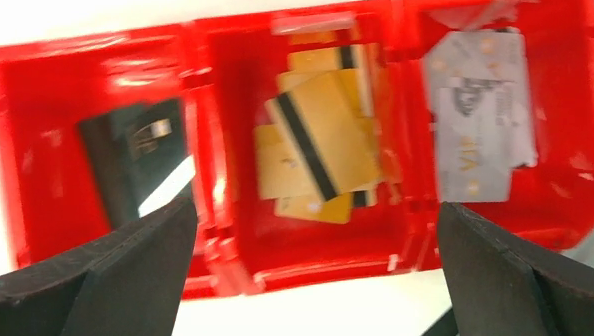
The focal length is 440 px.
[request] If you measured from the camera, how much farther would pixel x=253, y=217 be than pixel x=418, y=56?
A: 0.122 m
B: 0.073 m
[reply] B
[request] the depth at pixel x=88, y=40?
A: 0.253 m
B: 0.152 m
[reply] A
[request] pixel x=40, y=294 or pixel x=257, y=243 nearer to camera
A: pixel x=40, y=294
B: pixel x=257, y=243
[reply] A
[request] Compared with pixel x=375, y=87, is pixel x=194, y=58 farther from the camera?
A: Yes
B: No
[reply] B
